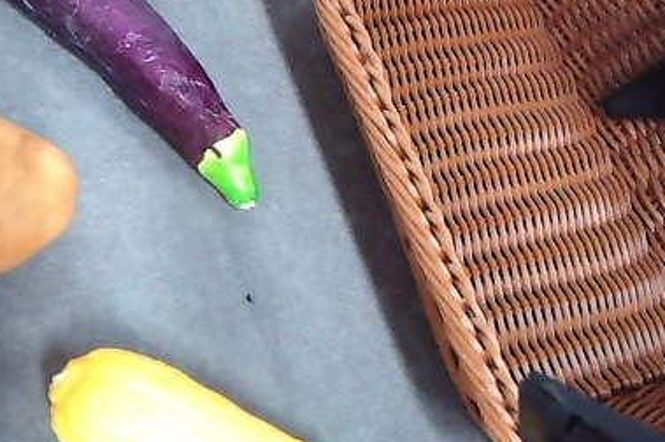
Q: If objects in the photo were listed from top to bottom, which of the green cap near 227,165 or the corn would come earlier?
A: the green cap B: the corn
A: A
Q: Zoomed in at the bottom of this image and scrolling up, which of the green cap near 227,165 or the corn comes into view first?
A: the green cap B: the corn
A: B
